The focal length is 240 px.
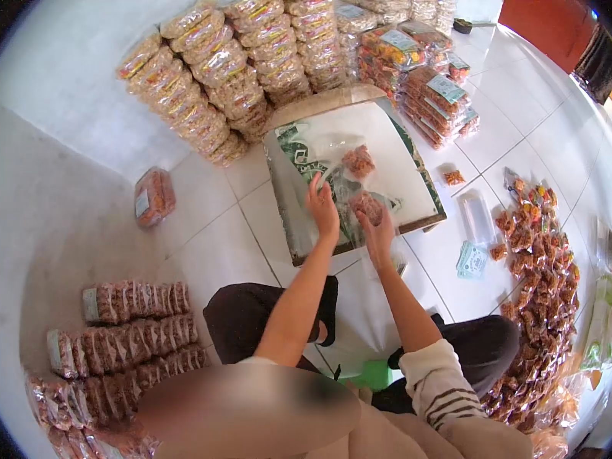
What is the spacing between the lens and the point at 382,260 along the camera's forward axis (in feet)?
1.364

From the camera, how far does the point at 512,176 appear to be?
610 millimetres

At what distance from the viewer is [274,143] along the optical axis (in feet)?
2.078

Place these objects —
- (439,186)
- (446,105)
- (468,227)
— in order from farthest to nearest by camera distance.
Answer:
(439,186) > (468,227) > (446,105)

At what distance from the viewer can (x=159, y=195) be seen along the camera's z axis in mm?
871

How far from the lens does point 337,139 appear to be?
585 millimetres

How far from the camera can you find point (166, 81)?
0.445 metres

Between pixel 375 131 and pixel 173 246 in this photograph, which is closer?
pixel 375 131

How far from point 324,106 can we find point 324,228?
38.1cm

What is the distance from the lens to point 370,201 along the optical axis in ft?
1.599

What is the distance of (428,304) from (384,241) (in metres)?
0.334

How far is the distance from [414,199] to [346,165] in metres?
0.189

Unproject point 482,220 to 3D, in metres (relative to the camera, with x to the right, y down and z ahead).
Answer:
(0.577, -0.035, 0.609)

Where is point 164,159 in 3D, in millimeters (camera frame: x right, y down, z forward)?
(-672, -339, 935)

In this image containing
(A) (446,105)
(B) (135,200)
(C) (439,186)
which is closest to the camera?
(A) (446,105)

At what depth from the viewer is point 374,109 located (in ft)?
1.927

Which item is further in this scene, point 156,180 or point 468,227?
point 156,180

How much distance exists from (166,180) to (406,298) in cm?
106.2

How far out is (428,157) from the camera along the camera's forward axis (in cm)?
74.1

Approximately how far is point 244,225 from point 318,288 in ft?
1.630

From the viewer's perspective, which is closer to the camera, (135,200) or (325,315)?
(325,315)

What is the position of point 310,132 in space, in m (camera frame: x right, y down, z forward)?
(0.012, -0.270, 0.617)

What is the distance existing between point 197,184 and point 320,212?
0.674m
